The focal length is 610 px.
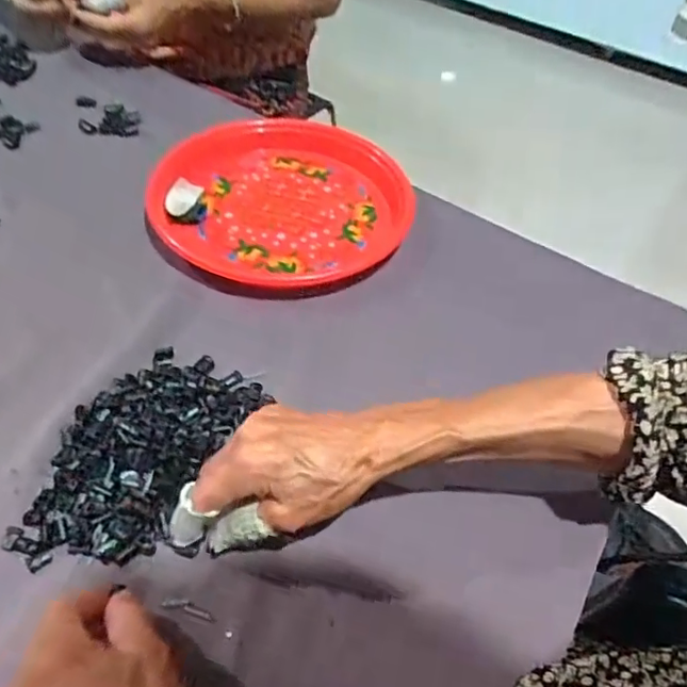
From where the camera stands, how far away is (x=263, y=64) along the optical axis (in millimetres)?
853

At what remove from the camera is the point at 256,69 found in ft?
2.80

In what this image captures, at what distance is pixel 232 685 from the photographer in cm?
33.0

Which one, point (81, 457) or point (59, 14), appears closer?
point (81, 457)

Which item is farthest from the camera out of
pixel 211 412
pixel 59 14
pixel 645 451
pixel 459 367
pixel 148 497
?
pixel 59 14

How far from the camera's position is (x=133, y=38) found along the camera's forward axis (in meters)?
0.71

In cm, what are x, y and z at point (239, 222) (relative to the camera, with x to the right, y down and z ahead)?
(-9.8, -11.3, 57.7)

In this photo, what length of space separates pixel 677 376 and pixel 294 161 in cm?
43.6

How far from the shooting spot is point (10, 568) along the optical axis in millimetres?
358

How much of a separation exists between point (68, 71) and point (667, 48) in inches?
65.66

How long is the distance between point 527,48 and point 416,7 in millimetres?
604

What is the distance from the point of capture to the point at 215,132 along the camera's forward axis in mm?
616

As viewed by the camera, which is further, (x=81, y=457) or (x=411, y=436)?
(x=81, y=457)

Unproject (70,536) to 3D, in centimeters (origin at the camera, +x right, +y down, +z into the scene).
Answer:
(-16.6, 11.8, 37.0)

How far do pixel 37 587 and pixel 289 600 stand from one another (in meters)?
0.15

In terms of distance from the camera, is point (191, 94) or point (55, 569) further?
point (191, 94)

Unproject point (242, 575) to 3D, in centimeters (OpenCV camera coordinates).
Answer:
(-6.1, 14.0, 36.5)

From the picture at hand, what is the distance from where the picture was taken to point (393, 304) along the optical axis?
563mm

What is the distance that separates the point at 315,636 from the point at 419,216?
37.4 cm

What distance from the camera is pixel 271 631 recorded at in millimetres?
352

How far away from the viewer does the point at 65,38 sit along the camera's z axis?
0.73 meters

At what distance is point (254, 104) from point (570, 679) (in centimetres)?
79.6

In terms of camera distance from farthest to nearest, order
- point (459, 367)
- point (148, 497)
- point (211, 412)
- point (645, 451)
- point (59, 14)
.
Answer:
point (59, 14) → point (459, 367) → point (211, 412) → point (148, 497) → point (645, 451)
